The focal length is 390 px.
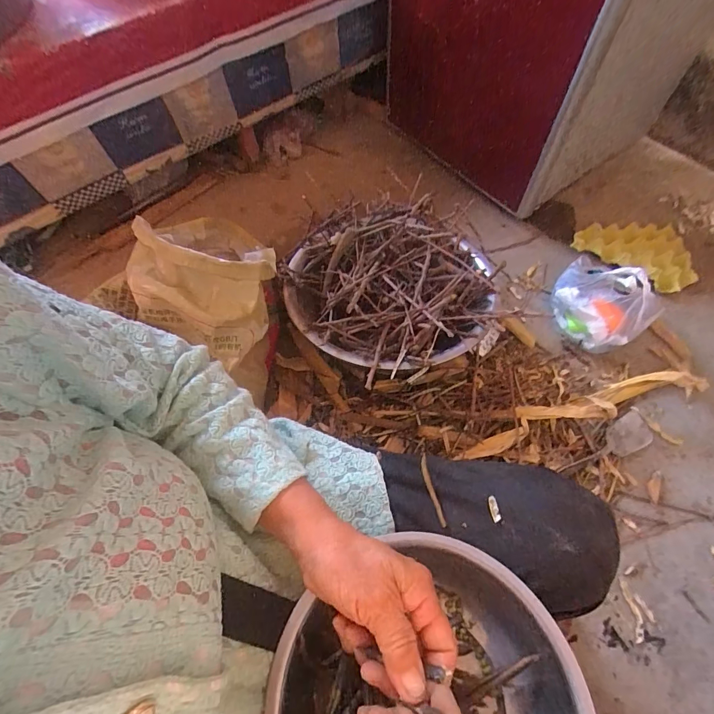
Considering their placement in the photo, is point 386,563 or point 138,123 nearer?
point 386,563

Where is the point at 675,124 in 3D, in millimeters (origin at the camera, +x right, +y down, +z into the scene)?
(780, -569, 946)

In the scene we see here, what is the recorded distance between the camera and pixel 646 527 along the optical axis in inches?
25.95

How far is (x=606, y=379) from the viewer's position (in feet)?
2.560

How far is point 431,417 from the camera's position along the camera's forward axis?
2.342 ft

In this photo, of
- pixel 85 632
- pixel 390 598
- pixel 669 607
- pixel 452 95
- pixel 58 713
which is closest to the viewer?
pixel 58 713

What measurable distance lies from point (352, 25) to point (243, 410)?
82.5cm

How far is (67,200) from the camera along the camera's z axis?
827mm

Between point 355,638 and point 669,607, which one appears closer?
point 355,638

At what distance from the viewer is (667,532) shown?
2.149 feet

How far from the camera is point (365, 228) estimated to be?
2.380ft

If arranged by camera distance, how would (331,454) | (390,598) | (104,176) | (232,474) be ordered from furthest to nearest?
(104,176) → (331,454) → (232,474) → (390,598)

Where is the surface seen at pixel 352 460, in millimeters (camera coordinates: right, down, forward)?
(-5, 96, 359)

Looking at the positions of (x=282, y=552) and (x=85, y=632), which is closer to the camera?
(x=85, y=632)

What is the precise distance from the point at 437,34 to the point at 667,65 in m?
0.487

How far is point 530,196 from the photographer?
85.9cm

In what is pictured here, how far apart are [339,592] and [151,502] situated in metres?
0.124

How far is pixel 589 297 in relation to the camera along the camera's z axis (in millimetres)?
761

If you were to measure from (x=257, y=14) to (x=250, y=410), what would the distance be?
0.700 meters

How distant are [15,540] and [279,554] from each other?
0.608ft

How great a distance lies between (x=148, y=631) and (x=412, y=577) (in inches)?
5.78

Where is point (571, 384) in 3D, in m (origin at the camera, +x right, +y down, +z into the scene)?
(0.432, 0.055, 0.779)

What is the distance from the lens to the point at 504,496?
305 mm
